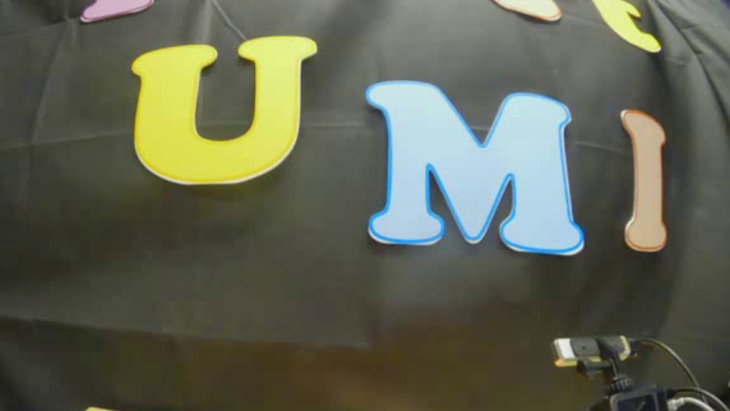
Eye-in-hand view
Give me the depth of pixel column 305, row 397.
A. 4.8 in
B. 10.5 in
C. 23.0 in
C.
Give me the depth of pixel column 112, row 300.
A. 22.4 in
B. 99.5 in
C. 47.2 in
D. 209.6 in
A.
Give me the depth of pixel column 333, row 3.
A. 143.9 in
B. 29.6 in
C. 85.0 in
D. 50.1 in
B.
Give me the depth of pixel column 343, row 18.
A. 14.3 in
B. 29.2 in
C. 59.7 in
B.
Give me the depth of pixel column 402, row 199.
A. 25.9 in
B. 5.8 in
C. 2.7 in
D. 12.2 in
A.
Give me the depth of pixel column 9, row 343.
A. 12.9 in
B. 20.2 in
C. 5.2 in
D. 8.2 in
B.
